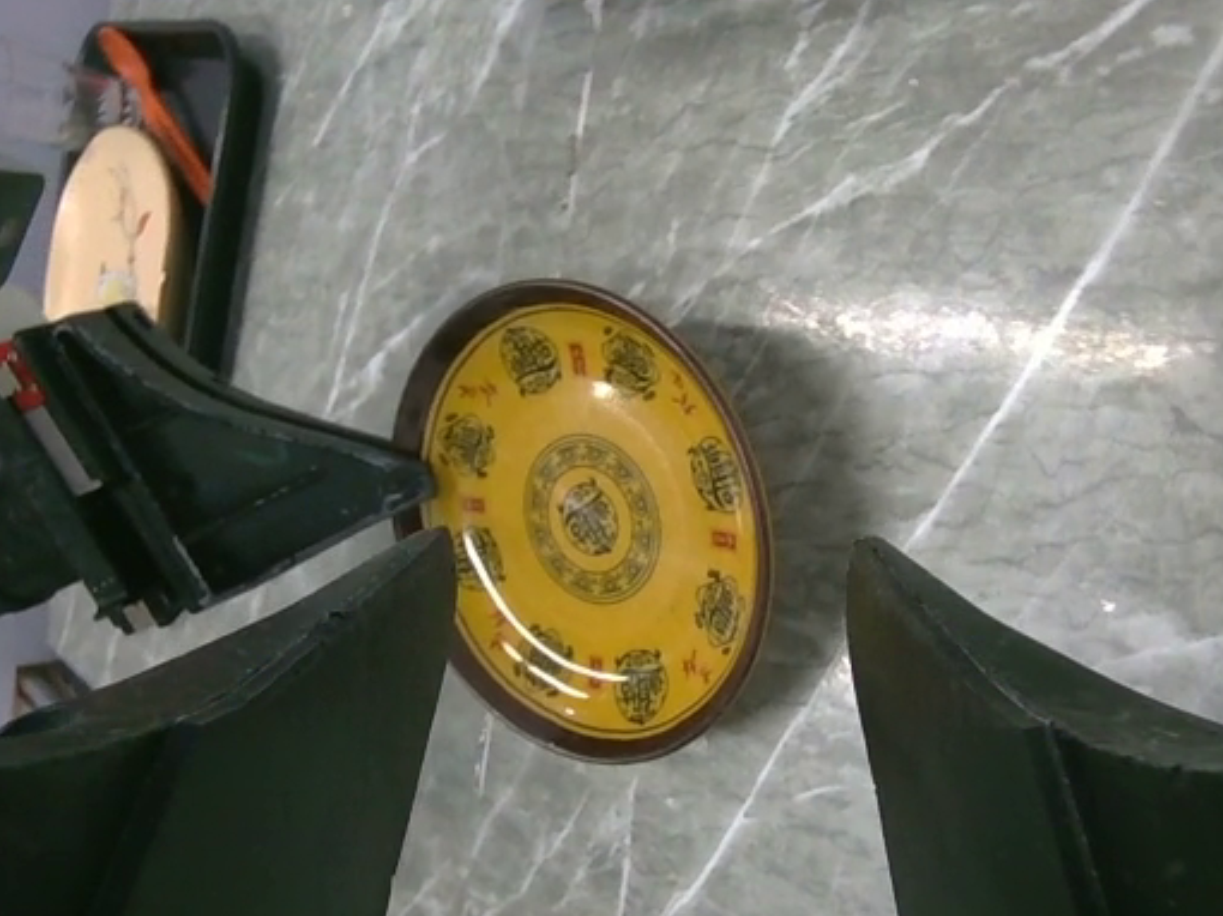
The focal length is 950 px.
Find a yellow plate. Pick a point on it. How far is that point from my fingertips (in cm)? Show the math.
Where the fingertips would meet: pixel (643, 556), depth ≈ 14.9 cm
Yellow plate: pixel (598, 502), depth ≈ 29.9 cm
Forward = object depth - fingertip depth = 29.9 - 14.9 = 15.0 cm
Right of the fingertips ≈ -2.0 cm
Down from the fingertips ≈ 0.2 cm
Distance = sqrt(forward^2 + right^2 + down^2) = sqrt(15.0^2 + (-2.0)^2 + 0.2^2) = 15.1 cm
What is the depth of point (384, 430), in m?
0.423
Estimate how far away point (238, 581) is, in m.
0.306
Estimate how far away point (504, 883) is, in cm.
36.2
